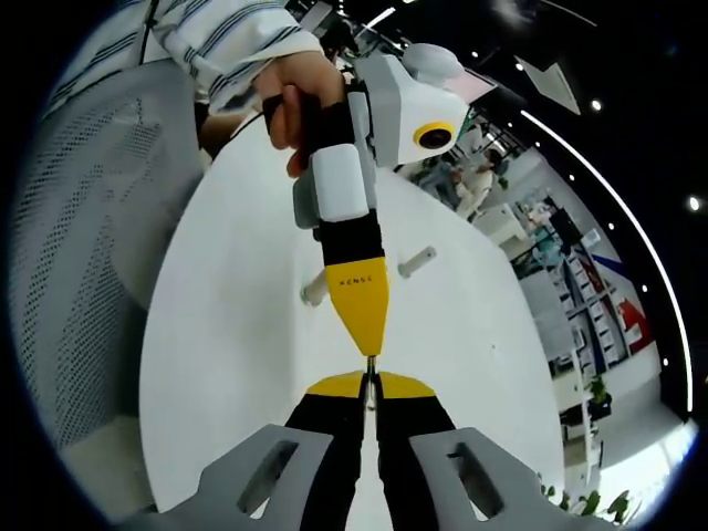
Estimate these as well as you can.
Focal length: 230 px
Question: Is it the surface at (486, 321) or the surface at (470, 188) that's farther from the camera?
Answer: surface at (470, 188)

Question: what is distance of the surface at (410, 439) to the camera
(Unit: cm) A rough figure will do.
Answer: 5

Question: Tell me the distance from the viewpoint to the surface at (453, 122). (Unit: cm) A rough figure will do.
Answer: 12

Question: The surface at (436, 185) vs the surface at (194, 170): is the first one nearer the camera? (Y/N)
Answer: N

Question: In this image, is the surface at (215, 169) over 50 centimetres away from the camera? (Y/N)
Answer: N

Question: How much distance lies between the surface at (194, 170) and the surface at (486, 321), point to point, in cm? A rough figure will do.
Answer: 62

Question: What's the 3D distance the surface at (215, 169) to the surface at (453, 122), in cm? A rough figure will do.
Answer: 29

